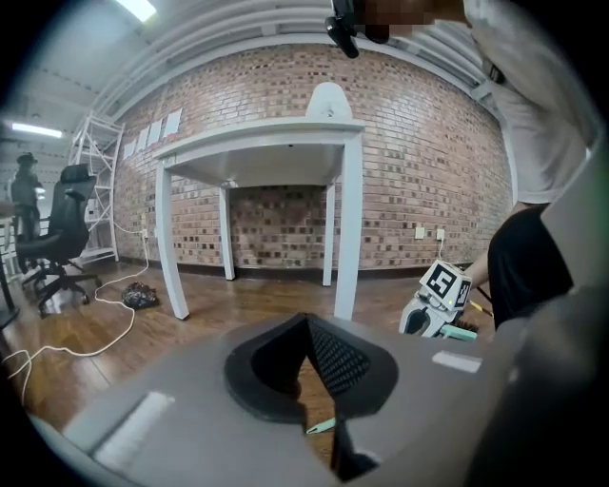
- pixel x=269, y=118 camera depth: 34 inches.
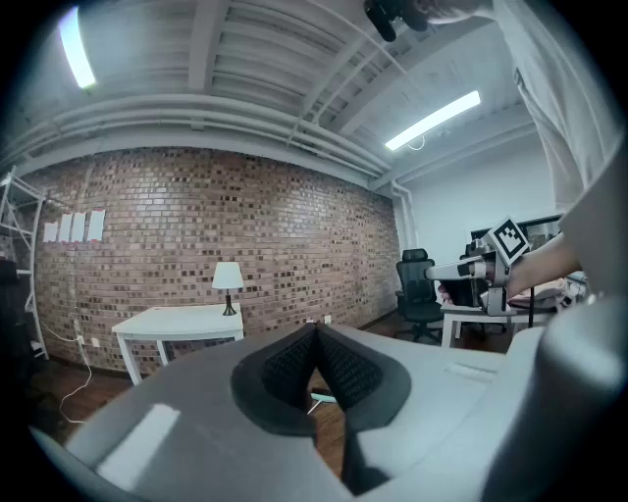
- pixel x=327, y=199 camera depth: 78 inches.
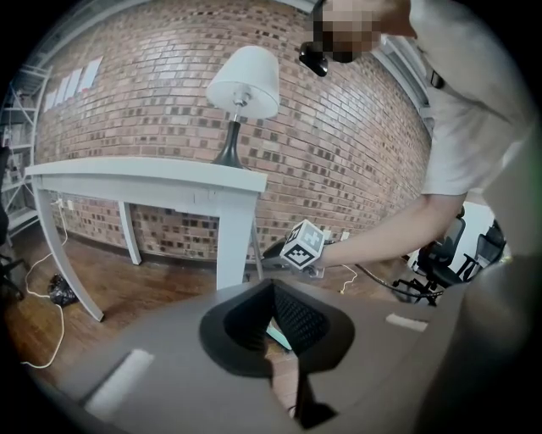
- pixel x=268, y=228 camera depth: 35 inches.
